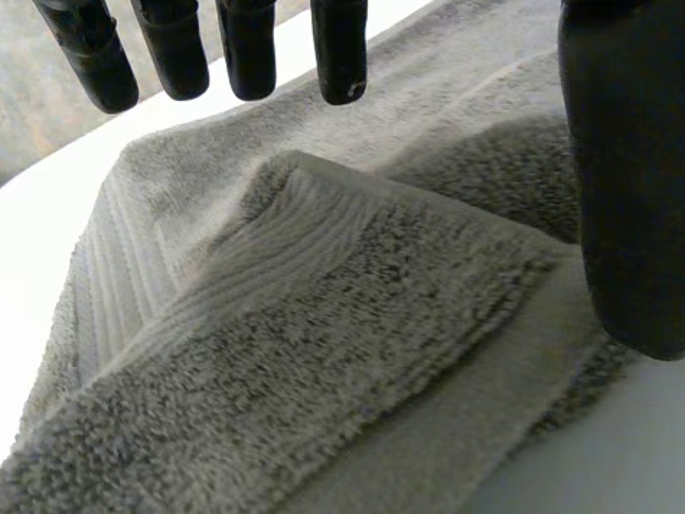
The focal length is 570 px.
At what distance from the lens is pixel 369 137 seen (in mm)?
249

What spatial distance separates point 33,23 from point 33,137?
0.467 feet

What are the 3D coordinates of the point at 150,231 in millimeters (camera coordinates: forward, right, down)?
(252, -85, -11)

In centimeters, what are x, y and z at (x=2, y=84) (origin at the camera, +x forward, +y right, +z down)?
(70.1, -42.1, -21.3)

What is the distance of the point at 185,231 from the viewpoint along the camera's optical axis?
0.246m

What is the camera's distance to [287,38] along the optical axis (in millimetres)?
659

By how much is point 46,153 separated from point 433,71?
642 mm

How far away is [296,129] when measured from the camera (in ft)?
0.968

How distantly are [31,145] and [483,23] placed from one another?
657mm

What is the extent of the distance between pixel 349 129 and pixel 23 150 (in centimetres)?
64.0

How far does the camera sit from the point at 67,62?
2.298 feet

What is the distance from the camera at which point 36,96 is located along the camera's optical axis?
0.713 m

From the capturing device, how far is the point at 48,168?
694 millimetres

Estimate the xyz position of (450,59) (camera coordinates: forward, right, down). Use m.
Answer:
(0.277, 0.053, -0.097)

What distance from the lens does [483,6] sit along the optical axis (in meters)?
0.306

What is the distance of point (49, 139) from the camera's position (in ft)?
2.433
